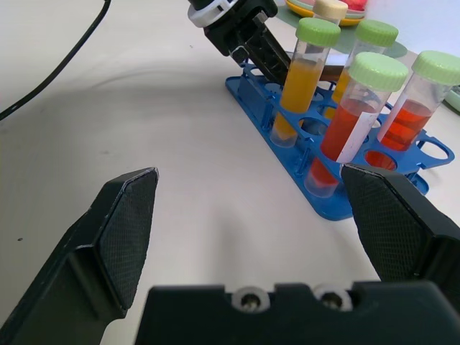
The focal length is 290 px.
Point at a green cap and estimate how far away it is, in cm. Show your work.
Position in the image: (377, 71)
Edges: (354, 60), (402, 83)
Apparent span = sqrt((402 - 354)^2 + (83 - 60)^2) = 53 px
Real span ≈ 3.1 cm
Depth = focal length * real span / apparent span = 290 * 3.1 / 53 = 17.0 cm
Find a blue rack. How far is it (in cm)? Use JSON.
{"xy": [257, 95], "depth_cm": 29.0}
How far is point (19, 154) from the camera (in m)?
0.22
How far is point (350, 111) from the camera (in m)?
0.19
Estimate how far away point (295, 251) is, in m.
0.20
